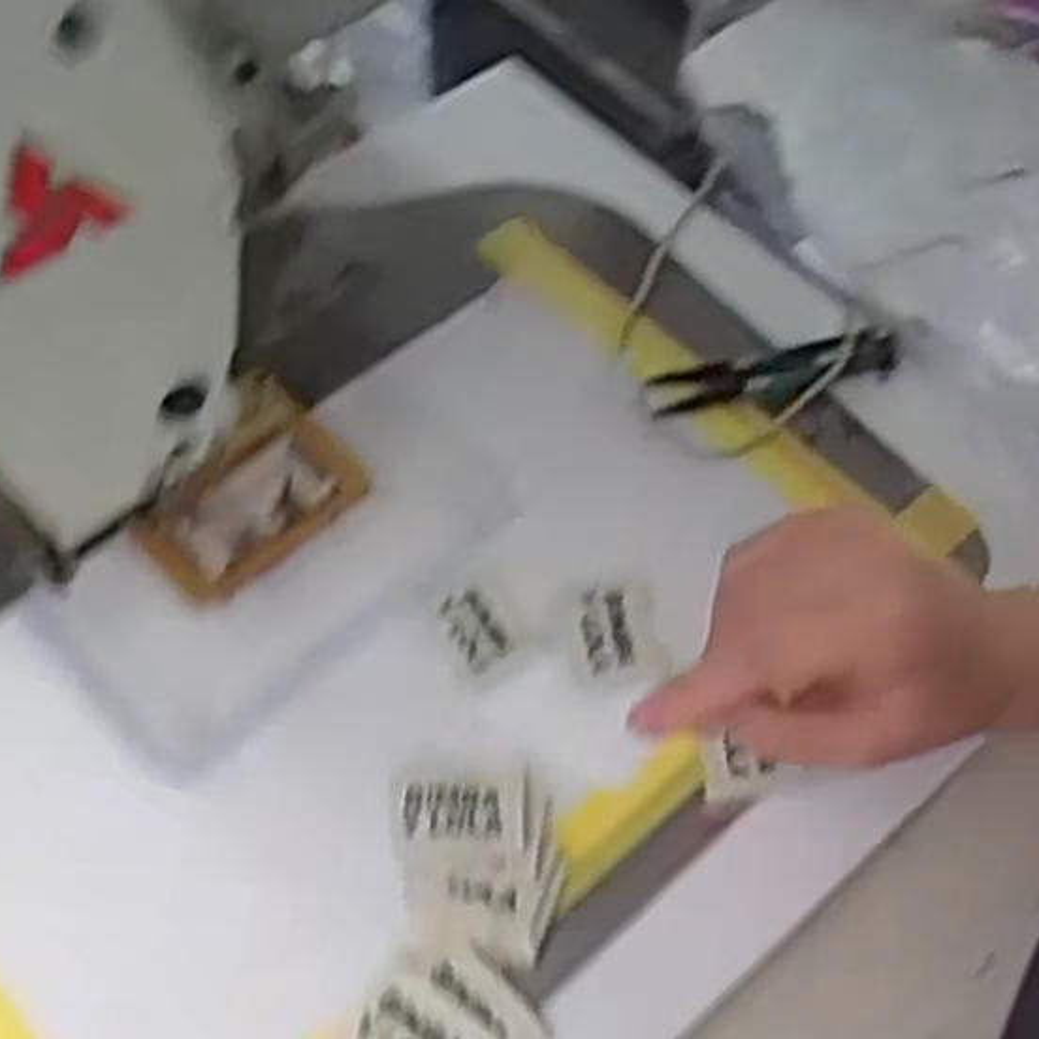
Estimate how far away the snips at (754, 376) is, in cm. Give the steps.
Endpoints: (651, 408), (897, 356)
Actual size ≈ 10.3 cm
Size in the image = √((897 - 651)² + (408 - 356)²) = 251 px
Focal length ≈ 1450 px
Distance from the camera = focal length · actual size / size in the image = 1450 · 10.3 / 251 = 59.5 cm
